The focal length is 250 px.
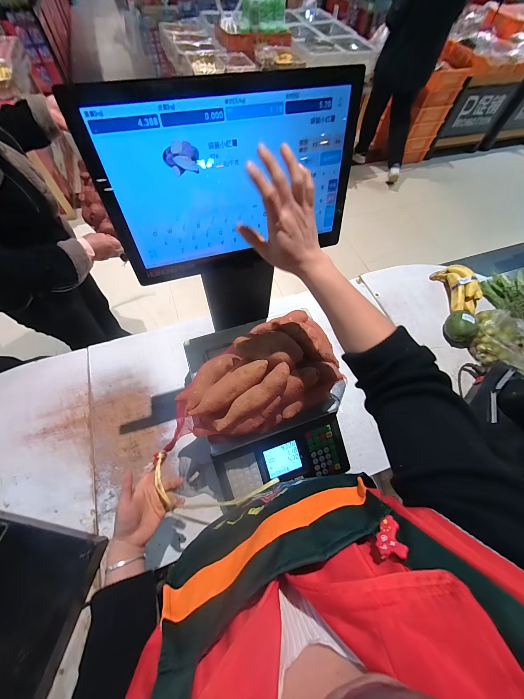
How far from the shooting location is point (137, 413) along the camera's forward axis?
0.71 meters

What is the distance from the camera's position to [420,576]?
0.18m

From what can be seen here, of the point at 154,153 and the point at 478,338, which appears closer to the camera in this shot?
the point at 154,153

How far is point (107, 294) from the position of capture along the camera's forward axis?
5.749 feet

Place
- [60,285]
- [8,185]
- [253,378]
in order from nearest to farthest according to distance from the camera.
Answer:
[253,378] < [8,185] < [60,285]

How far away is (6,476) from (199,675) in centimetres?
73.4

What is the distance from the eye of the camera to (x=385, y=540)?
0.720ft

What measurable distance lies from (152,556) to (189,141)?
0.80 meters

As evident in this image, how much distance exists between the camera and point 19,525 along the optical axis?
0.54m

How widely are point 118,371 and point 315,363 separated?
0.60 m

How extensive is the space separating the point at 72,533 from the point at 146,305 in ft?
4.71

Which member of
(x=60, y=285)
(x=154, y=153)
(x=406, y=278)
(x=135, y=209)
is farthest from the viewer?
(x=406, y=278)

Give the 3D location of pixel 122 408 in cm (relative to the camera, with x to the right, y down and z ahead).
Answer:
(-40.1, 17.0, 71.8)

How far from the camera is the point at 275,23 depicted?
5.789 feet

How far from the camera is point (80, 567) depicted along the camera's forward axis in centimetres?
51.4

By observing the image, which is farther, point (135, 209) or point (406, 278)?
point (406, 278)

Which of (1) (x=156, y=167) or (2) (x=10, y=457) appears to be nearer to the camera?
(1) (x=156, y=167)

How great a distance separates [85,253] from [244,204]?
1.846 ft

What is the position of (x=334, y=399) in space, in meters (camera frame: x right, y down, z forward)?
(0.173, 0.119, 0.595)

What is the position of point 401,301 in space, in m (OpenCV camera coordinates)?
(0.520, -0.178, 0.931)

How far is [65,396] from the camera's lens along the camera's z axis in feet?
2.38

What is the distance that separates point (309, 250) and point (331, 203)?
14.3cm

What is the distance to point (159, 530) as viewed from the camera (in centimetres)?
59.1
